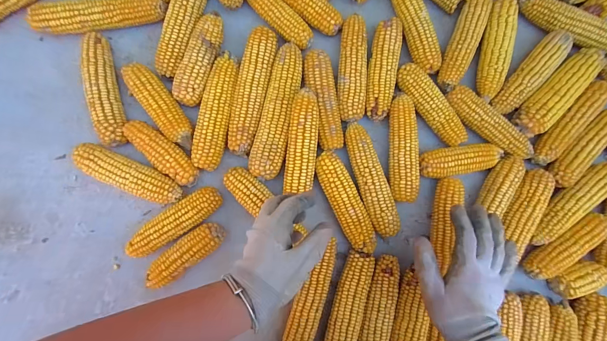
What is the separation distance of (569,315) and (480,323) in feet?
0.86

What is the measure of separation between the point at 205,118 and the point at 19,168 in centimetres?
31.2

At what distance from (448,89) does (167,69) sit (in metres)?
0.44

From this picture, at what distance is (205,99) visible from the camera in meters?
0.46

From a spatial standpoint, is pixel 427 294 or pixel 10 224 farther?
pixel 10 224

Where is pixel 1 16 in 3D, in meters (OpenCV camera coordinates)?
(-0.473, -0.244, 0.497)

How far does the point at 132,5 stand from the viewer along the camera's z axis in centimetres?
46.8

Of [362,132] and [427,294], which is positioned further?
[362,132]

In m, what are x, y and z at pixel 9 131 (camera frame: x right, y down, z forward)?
(-0.462, -0.063, 0.505)

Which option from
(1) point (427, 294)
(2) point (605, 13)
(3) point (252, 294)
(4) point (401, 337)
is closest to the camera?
(3) point (252, 294)

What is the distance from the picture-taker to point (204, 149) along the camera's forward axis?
44.8cm

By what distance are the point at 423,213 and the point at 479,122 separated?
168 millimetres

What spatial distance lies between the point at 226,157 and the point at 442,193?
34.5 cm

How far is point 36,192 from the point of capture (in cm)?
49.5

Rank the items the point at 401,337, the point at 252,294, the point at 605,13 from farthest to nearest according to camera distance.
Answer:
1. the point at 605,13
2. the point at 401,337
3. the point at 252,294

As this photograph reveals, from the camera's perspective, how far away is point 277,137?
1.464ft

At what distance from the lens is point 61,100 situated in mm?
506

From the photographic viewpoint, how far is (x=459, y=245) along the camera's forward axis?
0.35 m

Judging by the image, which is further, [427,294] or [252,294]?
[427,294]

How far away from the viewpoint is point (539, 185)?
0.45 m

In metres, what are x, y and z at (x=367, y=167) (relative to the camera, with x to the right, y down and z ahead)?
(0.097, -0.004, 0.452)

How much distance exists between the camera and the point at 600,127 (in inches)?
18.40

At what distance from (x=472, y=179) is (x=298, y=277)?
13.97 inches
